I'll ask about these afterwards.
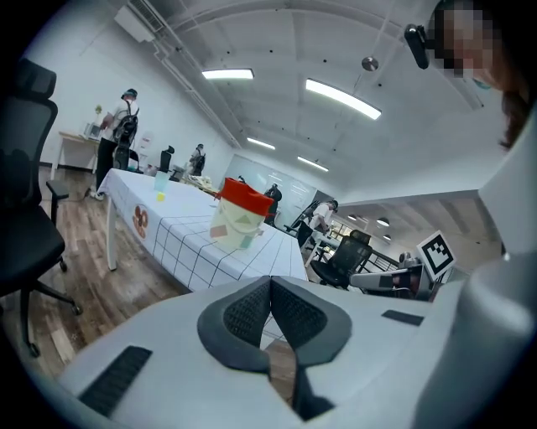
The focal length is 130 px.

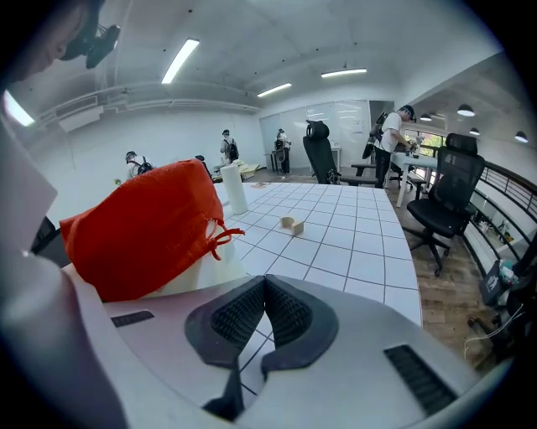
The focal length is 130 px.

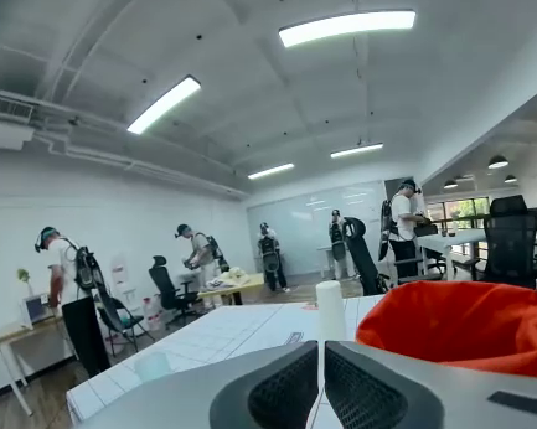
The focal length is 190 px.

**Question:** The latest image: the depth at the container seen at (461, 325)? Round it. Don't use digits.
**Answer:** eleven centimetres

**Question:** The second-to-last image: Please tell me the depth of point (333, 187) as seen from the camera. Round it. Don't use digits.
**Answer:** fifty-four centimetres

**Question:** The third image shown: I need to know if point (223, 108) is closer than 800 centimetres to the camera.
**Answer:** yep

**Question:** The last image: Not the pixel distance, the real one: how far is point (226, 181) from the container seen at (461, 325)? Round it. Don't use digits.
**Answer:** five hundred eighty-six centimetres

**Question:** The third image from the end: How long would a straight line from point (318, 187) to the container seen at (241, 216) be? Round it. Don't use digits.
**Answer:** five hundred sixty-three centimetres

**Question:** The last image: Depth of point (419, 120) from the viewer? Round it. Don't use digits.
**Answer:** three hundred sixty-five centimetres

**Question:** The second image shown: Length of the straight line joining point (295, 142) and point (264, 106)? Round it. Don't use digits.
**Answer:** two hundred nineteen centimetres

